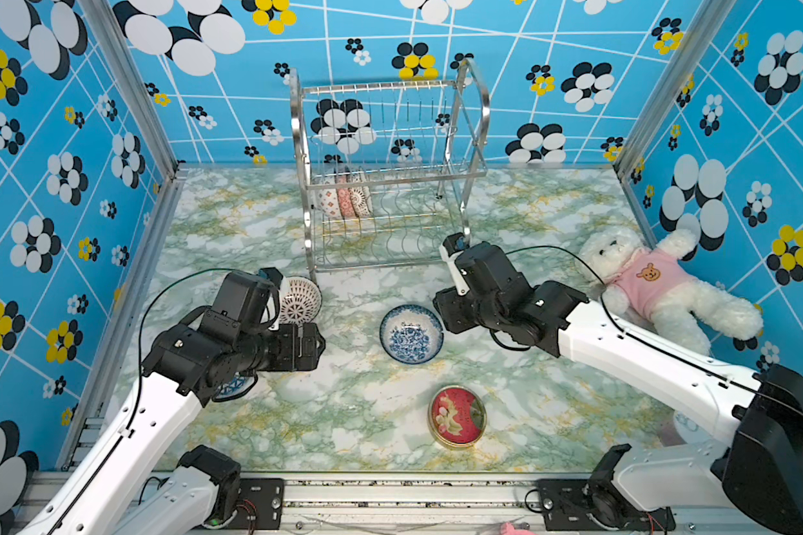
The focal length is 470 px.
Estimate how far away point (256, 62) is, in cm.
104.6
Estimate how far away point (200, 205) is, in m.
1.154
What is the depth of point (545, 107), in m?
1.129
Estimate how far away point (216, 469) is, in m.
0.660
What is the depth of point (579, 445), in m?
0.809
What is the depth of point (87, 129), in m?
0.918
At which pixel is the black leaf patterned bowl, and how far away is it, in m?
(347, 210), 1.002 m
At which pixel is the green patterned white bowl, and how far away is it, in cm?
(328, 197), 98.8 cm
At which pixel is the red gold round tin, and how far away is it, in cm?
(457, 416), 80.5 cm
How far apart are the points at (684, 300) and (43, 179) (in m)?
1.163
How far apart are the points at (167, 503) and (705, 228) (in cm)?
107.6
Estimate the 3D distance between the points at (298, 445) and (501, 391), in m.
0.374
